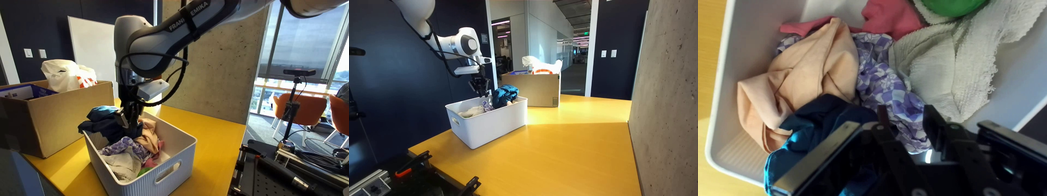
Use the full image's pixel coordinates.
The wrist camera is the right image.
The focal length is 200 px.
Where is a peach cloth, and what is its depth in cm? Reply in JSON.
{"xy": [815, 65], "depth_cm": 24.5}
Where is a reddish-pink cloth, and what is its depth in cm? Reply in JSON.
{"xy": [891, 18], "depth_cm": 27.4}
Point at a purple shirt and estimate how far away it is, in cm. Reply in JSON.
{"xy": [885, 81], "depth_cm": 23.8}
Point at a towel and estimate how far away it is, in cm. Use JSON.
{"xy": [937, 76], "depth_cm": 25.6}
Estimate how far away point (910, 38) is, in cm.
28.2
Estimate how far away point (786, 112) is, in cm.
23.9
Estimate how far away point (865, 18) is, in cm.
30.2
